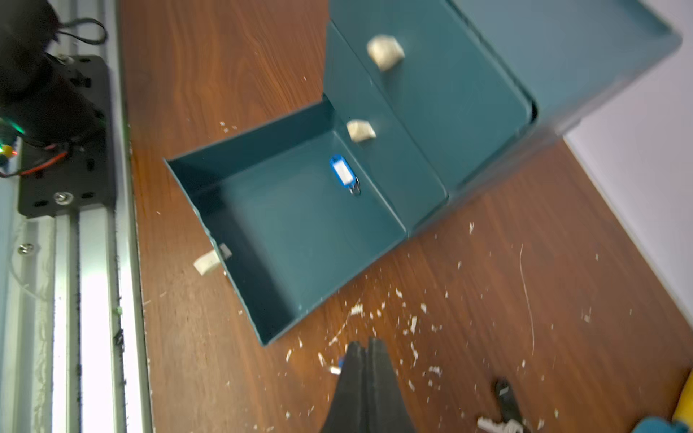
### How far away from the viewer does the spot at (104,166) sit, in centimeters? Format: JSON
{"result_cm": 27.7}

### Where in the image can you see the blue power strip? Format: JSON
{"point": null}

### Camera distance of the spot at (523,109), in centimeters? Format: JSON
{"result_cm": 12.1}

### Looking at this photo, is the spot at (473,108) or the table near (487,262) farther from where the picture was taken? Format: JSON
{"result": "table near (487,262)"}

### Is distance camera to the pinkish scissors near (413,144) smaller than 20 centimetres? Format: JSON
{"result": null}

